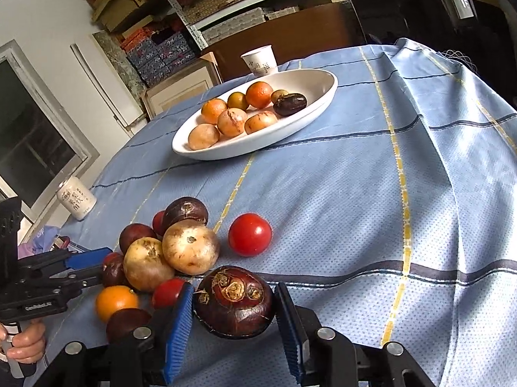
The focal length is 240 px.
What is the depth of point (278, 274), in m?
0.156
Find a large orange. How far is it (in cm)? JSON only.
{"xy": [114, 299], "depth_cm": 16.9}
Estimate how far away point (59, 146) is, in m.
1.172
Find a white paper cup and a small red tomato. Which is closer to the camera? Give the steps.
White paper cup: pixel (260, 61), depth ≈ 42.2 cm
Small red tomato: pixel (249, 236), depth ≈ 16.1 cm
Depths: 16.1 < 42.2
Closer: small red tomato
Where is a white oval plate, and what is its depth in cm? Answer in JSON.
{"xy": [316, 83], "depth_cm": 30.0}
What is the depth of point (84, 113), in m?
1.200
